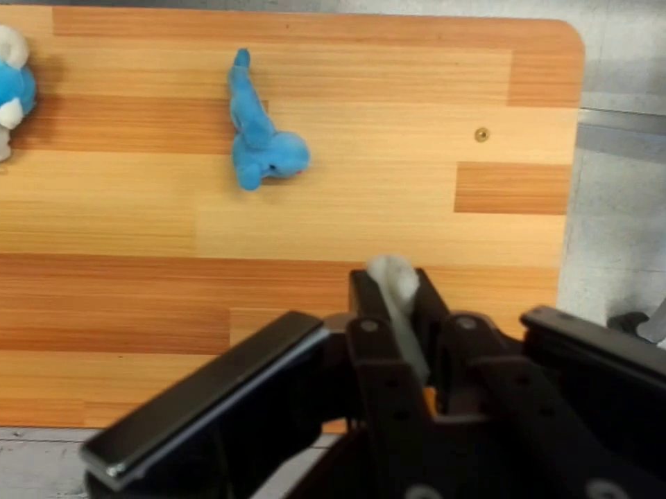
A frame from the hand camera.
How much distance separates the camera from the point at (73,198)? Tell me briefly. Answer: The depth of the point at (73,198) is 30.2 centimetres.
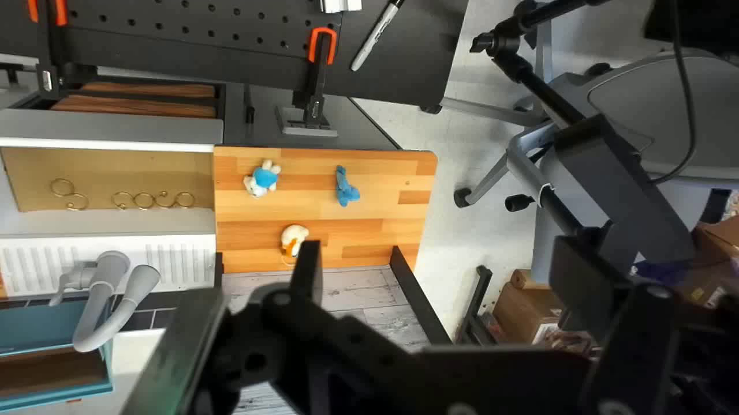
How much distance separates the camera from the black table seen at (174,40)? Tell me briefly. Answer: The depth of the black table seen at (174,40) is 60.1 centimetres.
